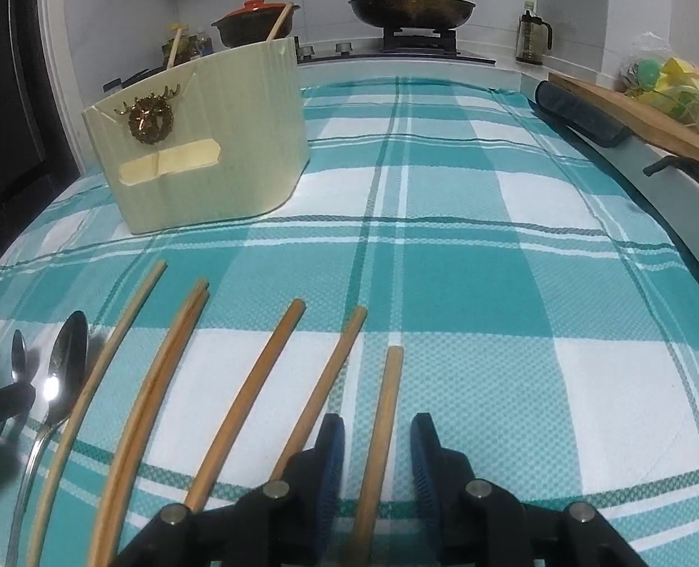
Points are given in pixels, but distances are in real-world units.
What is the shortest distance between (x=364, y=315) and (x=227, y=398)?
74 mm

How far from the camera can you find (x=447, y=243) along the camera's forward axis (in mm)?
197

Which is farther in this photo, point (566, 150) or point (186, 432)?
point (566, 150)

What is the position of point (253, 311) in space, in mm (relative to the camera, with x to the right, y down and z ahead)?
(-50, 14, 172)

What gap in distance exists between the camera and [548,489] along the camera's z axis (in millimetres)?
90

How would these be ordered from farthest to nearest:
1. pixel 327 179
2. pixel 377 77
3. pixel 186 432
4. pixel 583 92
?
pixel 377 77, pixel 583 92, pixel 327 179, pixel 186 432

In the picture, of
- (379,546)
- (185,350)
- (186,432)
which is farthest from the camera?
(185,350)

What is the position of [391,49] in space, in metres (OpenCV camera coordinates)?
(0.091, -0.606, 0.725)

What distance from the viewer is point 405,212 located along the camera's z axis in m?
0.226

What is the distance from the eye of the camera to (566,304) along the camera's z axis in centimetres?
15.4

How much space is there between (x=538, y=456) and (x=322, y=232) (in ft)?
0.570

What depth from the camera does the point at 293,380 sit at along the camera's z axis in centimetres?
13.9

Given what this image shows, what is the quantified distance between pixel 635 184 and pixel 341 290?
11.74 inches

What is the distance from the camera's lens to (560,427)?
10.7 cm

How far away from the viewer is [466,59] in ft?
1.981

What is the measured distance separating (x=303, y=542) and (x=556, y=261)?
195 mm

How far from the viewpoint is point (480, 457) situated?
10.5 centimetres

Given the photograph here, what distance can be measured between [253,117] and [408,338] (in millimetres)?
169

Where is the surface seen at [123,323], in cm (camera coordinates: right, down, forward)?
(-13.8, 1.9, 17.5)

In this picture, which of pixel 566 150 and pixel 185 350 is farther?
pixel 566 150

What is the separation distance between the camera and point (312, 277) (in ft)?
0.611

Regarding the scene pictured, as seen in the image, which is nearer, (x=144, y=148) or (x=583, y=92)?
(x=144, y=148)

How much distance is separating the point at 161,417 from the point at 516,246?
21.3 cm
